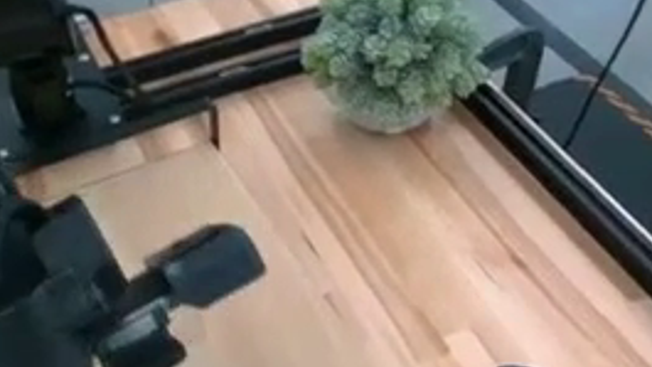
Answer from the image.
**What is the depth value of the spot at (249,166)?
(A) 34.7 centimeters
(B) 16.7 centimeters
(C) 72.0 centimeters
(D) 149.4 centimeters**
(C) 72.0 centimeters

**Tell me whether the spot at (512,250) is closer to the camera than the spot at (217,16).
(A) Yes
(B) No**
(A) Yes

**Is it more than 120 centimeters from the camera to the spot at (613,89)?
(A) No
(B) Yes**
(B) Yes

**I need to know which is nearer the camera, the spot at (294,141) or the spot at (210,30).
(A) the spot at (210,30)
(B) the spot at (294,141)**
(B) the spot at (294,141)

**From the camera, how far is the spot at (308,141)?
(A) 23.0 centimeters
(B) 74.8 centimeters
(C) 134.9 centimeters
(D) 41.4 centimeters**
(B) 74.8 centimeters

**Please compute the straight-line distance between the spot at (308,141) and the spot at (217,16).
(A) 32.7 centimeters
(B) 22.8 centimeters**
(B) 22.8 centimeters

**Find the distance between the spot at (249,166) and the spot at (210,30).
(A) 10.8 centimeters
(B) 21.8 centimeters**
(B) 21.8 centimeters

